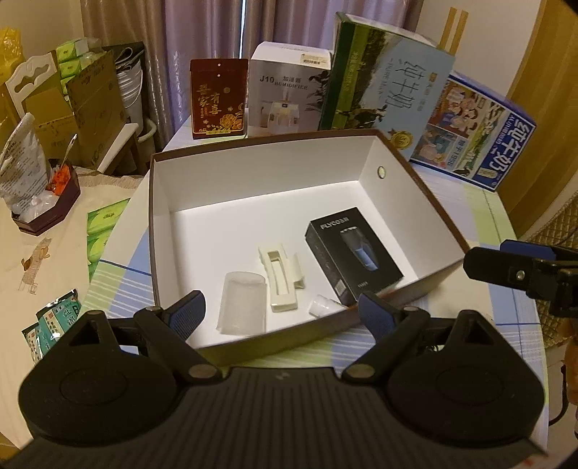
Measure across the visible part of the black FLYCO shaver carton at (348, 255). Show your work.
Physical size ≈ 8.8 cm
Edges: (323, 271), (378, 237)
Apparent size = sqrt((378 - 323)^2 + (271 - 237)^2) = 65 px
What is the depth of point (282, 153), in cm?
37.3
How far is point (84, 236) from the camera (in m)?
0.65
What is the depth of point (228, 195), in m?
0.41
